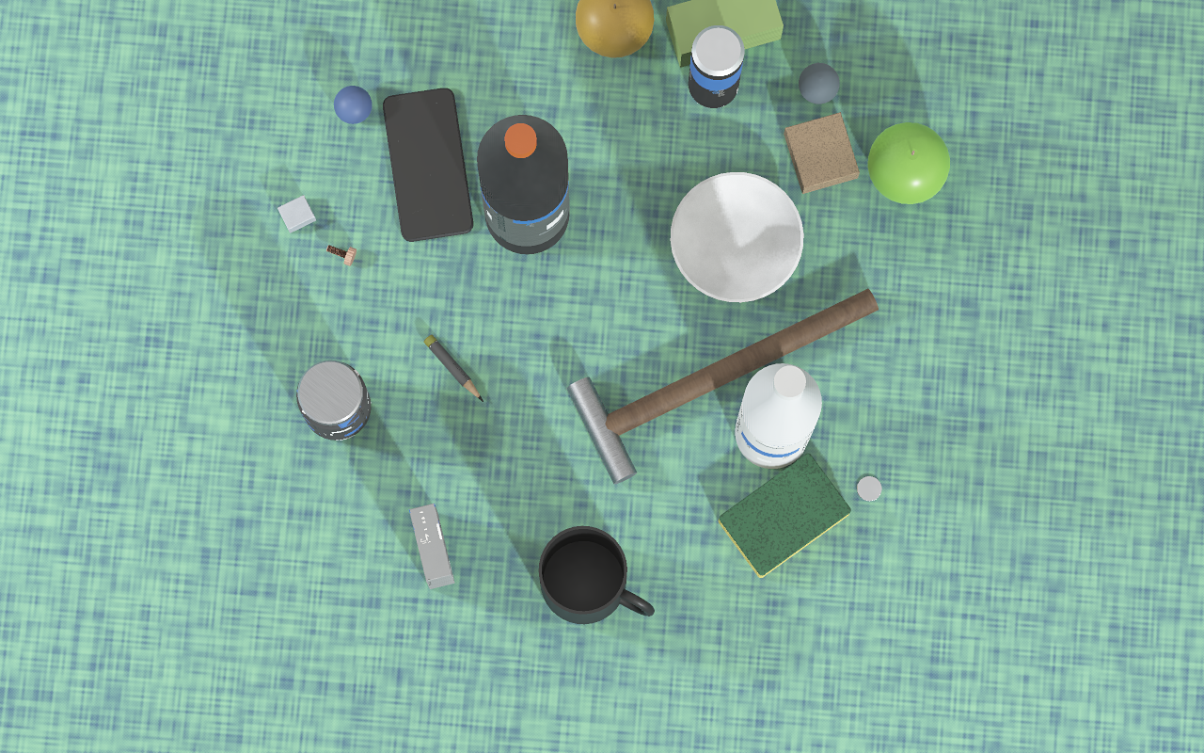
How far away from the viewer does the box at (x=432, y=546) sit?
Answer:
10.4 feet
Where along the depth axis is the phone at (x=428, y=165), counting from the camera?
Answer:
10.8 feet
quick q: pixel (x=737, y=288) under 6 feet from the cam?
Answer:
no
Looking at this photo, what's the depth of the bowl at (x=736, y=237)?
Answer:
10.8 feet
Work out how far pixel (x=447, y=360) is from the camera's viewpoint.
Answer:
10.7 feet
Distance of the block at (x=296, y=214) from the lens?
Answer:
10.8 feet
